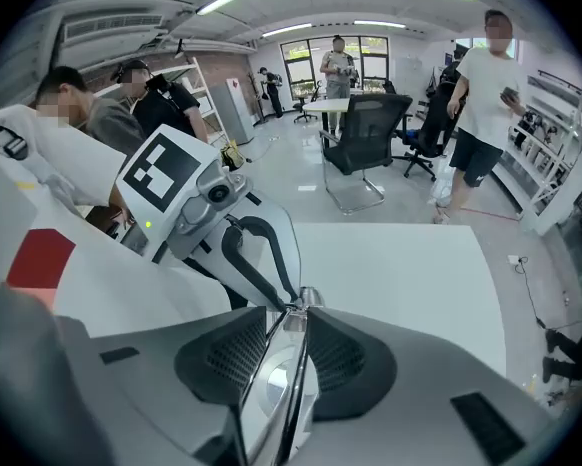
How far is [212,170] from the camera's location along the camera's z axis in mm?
109

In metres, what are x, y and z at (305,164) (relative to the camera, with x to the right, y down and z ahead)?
(0.212, -0.992, 2.072)

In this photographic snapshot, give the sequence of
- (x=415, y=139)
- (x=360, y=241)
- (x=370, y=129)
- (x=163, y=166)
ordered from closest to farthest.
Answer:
(x=163, y=166) → (x=360, y=241) → (x=370, y=129) → (x=415, y=139)

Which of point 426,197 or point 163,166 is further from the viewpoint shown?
point 426,197

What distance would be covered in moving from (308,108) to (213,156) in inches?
69.51

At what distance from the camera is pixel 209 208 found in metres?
0.120

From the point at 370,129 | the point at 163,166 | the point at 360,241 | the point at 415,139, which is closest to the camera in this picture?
the point at 163,166

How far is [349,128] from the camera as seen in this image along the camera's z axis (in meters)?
0.831

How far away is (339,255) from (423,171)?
228.7 cm

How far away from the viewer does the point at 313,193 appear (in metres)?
1.686

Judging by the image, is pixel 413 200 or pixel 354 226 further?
pixel 413 200

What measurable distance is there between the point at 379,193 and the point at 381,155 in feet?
1.684

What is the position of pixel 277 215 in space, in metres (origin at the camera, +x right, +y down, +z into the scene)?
(-0.013, -0.017, 0.147)

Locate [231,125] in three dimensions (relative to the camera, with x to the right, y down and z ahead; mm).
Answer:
(-1206, -2198, 2577)

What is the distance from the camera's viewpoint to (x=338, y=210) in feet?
4.879

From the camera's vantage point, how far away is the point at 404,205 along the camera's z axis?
1375 millimetres

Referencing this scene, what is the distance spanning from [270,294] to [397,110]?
51.40 inches

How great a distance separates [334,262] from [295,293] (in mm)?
259

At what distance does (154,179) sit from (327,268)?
0.371 metres

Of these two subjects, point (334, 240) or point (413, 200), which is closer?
point (334, 240)

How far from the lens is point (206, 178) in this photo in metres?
0.107

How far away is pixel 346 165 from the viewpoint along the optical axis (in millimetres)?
1046

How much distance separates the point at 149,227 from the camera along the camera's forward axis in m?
0.095
